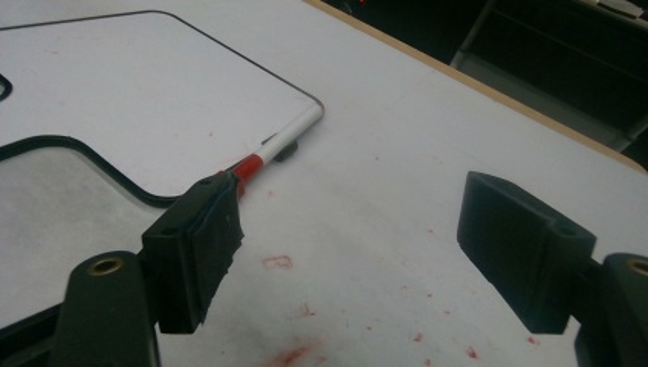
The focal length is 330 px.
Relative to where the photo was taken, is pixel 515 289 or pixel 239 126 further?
pixel 239 126

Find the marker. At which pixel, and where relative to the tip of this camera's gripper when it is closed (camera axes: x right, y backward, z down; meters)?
(278, 144), offset (-0.037, -0.102, -0.034)

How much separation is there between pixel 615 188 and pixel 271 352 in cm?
35.3

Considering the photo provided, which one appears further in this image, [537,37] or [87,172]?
[537,37]

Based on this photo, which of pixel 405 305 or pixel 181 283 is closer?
pixel 181 283

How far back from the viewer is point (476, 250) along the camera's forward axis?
95 millimetres

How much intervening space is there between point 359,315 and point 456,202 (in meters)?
0.120

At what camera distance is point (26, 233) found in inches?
5.57

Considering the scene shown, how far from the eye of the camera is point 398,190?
0.743 feet

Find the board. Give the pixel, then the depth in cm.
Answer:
(138, 98), 21.8 cm

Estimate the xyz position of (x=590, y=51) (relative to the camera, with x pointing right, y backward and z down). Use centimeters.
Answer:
(103.9, -127.6, -51.7)

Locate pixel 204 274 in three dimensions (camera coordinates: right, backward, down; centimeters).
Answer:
(-2.8, -7.7, 2.1)

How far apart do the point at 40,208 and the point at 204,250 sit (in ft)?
0.413

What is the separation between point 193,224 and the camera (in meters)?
0.073

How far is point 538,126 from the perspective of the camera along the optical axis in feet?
1.215

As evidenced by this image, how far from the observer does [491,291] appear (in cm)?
18.5

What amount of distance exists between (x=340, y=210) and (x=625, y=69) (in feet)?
5.274

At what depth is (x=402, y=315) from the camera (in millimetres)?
160

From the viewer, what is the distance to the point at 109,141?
185 millimetres
